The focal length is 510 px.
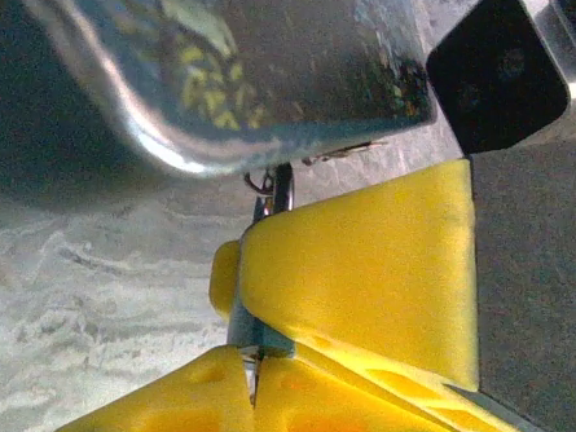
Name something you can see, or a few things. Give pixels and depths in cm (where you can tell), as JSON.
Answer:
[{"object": "thin metal key", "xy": [253, 373], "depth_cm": 8.5}, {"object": "padlock", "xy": [253, 333], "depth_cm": 8.9}, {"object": "box", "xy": [214, 12]}]

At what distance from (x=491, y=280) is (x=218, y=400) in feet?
0.141

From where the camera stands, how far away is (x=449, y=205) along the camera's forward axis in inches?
3.15

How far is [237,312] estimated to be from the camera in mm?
93

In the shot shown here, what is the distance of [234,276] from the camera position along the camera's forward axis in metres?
0.096

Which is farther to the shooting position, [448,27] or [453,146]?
[448,27]

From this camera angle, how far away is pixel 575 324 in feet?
0.255

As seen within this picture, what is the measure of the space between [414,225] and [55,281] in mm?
86

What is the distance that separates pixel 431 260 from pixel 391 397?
28 millimetres

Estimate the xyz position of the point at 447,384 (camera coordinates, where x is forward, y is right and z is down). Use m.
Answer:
(0.073, 0.022, 0.023)

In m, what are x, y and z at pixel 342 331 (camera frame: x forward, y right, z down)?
(0.078, 0.008, 0.017)

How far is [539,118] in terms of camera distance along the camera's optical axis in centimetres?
14.2

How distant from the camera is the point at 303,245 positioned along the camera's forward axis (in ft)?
0.279

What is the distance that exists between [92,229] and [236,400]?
0.076 m

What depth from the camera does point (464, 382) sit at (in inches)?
2.82

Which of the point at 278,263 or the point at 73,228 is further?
the point at 73,228

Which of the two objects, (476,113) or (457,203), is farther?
(476,113)

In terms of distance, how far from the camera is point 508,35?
0.142 meters
